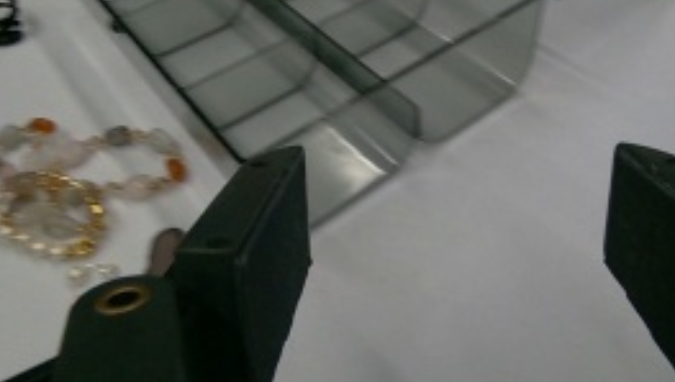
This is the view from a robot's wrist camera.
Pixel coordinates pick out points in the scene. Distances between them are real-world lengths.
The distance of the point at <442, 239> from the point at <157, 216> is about 0.096 meters.
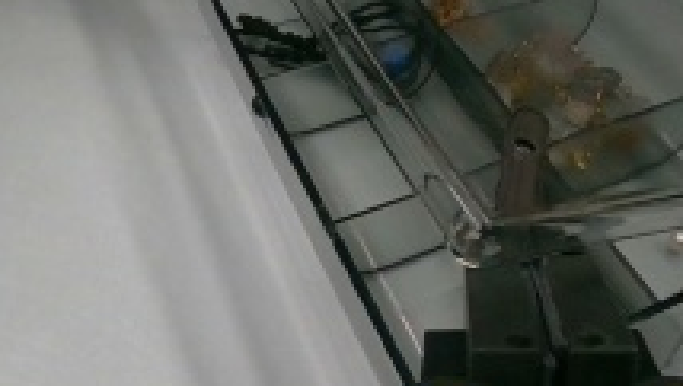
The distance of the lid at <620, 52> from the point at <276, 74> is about 0.114 meters.
